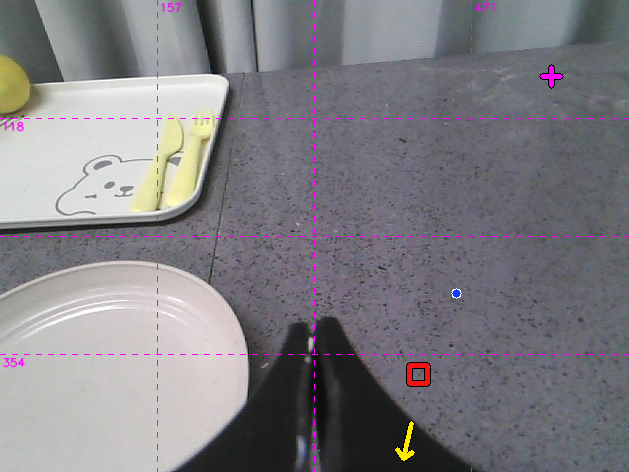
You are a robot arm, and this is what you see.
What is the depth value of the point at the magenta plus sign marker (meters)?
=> 0.562 m
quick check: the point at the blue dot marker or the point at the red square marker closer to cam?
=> the point at the red square marker
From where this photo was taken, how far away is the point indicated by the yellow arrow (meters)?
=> 0.062 m
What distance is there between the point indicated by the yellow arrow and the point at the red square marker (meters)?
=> 0.232 m
